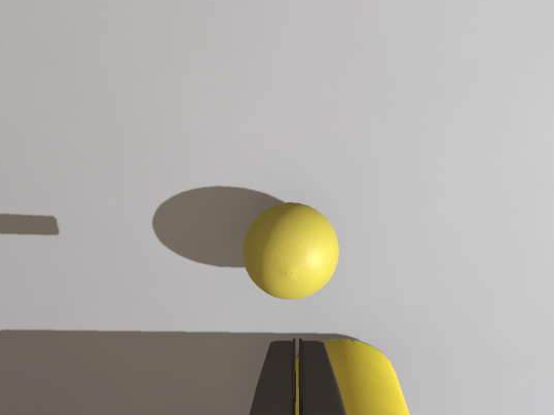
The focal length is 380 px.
Depth of the ball seen at <290, 251> from the viewer? [millimeters]
Answer: 148
Depth of the spot at pixel <28, 147> from the viewer? [millimeters]
Answer: 183
Depth of the spot at pixel <270, 55> from the viewer? [millimeters]
Answer: 164
Depth of the spot at pixel <135, 407> from the viewer? [millimeters]
Answer: 232
